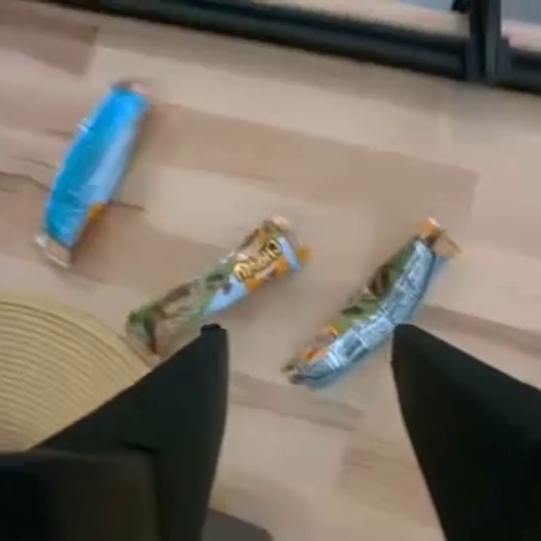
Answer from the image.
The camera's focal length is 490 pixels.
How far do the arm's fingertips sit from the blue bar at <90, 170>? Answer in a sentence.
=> The blue bar at <90, 170> lies roughly 25.9 cm from the fingertips.
